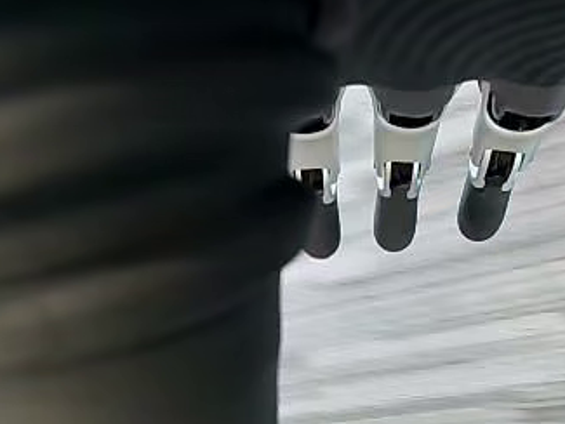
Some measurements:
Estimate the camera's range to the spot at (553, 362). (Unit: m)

0.494 meters

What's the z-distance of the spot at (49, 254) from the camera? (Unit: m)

0.047 meters

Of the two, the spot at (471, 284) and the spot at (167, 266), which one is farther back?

the spot at (471, 284)

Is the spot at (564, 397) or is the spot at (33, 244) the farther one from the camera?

the spot at (564, 397)

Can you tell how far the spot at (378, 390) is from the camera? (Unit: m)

0.596 meters

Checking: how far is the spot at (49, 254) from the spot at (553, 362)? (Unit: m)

0.557 meters

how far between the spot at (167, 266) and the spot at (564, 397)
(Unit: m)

0.549 meters

